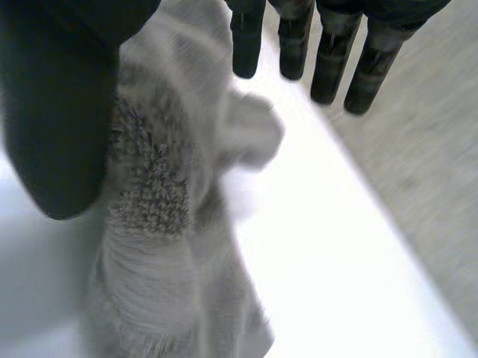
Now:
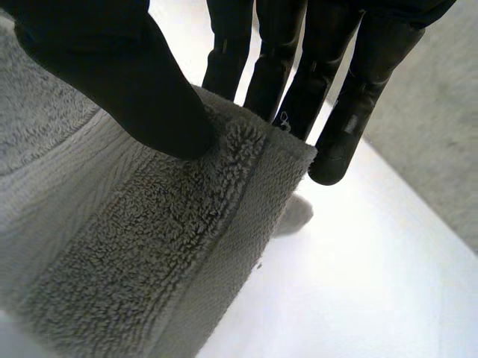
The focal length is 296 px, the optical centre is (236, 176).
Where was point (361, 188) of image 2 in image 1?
[401, 293]
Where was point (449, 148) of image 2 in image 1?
out of view
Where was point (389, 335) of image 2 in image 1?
out of view
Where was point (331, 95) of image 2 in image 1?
[377, 187]
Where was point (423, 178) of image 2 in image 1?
[457, 293]
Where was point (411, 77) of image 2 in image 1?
[461, 193]
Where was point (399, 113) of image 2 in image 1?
[442, 223]
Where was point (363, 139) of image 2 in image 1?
[401, 238]
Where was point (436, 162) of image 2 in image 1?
[473, 281]
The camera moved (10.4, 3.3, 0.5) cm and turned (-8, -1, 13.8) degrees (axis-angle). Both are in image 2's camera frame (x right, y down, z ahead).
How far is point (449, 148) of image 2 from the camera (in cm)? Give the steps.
In image 1: out of view, so can't triangulate
Depth ≈ 53.5 cm
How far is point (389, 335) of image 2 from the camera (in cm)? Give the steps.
In image 1: out of view, so can't triangulate
Depth ≈ 29.4 cm
